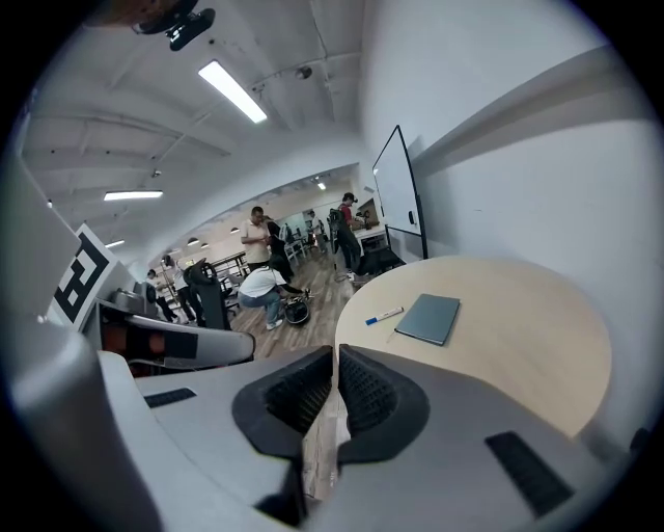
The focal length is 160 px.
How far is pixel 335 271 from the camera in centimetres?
379.7

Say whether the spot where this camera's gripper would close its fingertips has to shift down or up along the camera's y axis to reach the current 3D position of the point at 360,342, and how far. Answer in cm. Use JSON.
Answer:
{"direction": "down", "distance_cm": 20.0}

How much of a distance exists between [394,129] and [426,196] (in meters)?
0.789

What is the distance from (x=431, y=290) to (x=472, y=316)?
23.3 cm

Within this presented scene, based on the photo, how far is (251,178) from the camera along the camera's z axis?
306.4 cm

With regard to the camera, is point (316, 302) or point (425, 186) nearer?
point (425, 186)

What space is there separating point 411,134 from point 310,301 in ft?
8.612

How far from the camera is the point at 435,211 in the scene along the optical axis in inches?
56.26

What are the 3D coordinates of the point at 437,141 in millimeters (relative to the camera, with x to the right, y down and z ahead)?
(718, -879, 829)

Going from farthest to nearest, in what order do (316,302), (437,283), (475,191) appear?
(316,302)
(475,191)
(437,283)

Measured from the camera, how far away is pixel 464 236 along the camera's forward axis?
1.079 metres

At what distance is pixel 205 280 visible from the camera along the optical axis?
0.847 meters

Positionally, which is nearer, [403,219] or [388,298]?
[388,298]

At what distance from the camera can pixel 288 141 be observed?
2855mm

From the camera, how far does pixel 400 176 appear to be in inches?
51.43

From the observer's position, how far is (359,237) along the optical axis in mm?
2778

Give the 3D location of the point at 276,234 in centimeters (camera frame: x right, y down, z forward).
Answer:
(-151.3, -78.3, 378.5)

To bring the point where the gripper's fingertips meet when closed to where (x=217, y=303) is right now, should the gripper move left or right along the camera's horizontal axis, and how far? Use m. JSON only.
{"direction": "left", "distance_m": 0.774}

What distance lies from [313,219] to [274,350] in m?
4.452

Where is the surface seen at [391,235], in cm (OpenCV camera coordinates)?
(122.3, -66.1, 332.9)

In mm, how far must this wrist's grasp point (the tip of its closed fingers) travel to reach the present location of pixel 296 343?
1902

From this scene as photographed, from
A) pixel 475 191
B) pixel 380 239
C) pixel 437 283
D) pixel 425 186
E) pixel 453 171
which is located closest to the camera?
pixel 437 283

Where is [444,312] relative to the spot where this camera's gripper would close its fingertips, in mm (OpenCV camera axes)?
(377, 108, 357)

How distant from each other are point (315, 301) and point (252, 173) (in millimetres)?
3172

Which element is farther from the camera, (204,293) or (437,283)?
(204,293)

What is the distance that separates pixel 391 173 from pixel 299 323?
2224 millimetres

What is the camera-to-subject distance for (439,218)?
4.573 ft
